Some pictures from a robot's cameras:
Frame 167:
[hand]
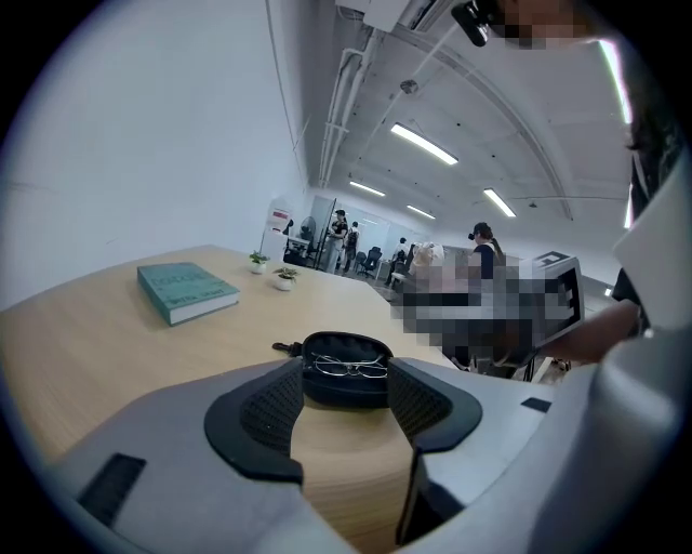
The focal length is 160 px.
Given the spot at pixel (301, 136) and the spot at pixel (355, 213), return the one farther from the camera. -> the spot at pixel (355, 213)
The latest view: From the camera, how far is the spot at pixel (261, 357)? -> 0.23 m
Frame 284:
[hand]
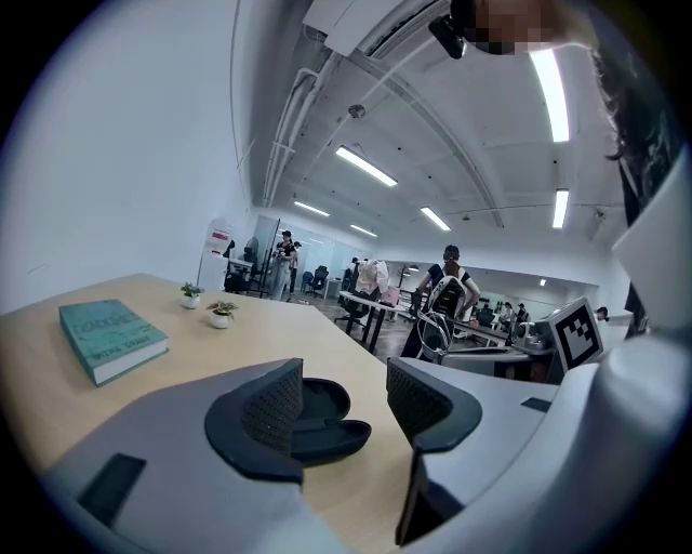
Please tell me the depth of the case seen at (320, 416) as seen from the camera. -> 0.20 m
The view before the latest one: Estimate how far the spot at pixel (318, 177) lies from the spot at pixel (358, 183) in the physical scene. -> 1.30 m
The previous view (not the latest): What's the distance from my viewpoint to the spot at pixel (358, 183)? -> 4.86 m
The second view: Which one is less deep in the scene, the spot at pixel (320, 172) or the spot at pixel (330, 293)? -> the spot at pixel (320, 172)
